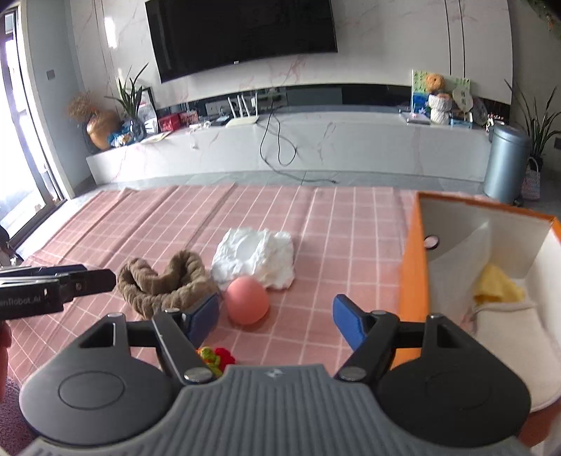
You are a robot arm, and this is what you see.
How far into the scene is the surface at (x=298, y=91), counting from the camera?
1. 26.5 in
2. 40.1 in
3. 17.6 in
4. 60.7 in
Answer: 4
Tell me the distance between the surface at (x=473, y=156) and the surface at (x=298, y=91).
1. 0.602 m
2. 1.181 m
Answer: 2
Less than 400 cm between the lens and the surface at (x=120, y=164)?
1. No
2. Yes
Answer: 2
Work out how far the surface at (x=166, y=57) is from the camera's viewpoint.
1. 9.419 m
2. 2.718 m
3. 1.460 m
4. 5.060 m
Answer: 3
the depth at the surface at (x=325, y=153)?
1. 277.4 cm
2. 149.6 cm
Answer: 2
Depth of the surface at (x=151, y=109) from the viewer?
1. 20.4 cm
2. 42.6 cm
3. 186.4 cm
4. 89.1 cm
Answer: 3
